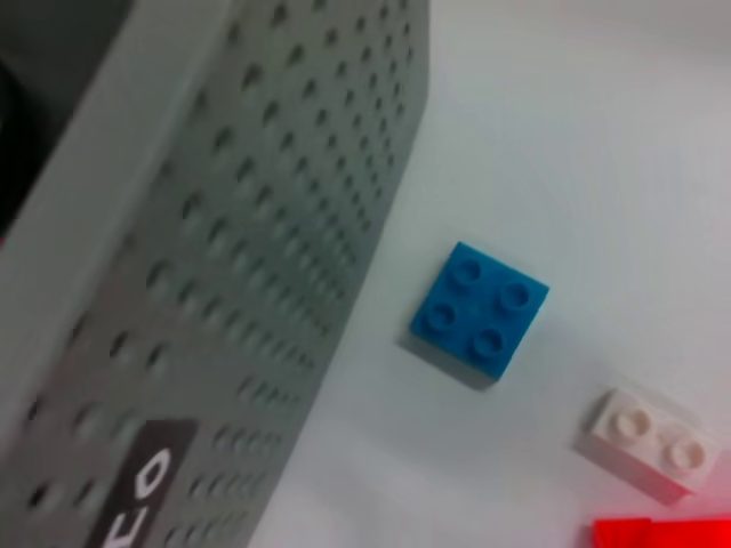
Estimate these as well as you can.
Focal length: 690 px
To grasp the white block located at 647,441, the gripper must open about sixteen millimetres.
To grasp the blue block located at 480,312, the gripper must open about thirty millimetres.
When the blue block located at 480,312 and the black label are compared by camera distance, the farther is the blue block.
